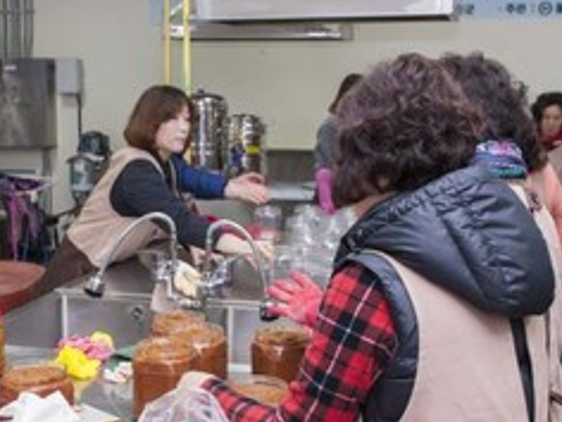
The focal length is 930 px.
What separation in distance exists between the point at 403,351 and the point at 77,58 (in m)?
7.13

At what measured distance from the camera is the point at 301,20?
379 centimetres

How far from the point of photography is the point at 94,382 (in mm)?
2265

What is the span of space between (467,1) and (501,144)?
5474mm

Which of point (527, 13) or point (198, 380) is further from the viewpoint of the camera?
point (527, 13)

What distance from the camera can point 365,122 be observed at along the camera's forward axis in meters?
1.51

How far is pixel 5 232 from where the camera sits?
6.36m

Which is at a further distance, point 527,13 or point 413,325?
point 527,13

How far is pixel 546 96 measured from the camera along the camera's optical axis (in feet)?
20.4

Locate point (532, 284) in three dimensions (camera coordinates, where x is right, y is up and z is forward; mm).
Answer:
(379, -112, 1424)

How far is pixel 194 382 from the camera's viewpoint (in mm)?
1691

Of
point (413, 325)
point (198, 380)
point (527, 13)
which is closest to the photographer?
point (413, 325)

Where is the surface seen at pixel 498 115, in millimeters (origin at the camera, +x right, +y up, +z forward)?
(552, 242, 2384)

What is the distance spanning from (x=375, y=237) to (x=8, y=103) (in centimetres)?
693

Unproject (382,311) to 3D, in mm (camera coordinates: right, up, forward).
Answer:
(151, -150, 1396)

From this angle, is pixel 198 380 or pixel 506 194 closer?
pixel 506 194

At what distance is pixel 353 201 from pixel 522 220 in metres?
0.28

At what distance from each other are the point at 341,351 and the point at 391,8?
244cm

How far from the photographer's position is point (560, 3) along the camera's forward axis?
24.1 feet

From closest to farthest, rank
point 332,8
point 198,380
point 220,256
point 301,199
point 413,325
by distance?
point 413,325 → point 198,380 → point 220,256 → point 332,8 → point 301,199

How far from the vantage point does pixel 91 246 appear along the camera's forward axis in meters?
3.48

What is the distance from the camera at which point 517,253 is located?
55.9 inches

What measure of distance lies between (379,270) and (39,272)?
90.5 inches
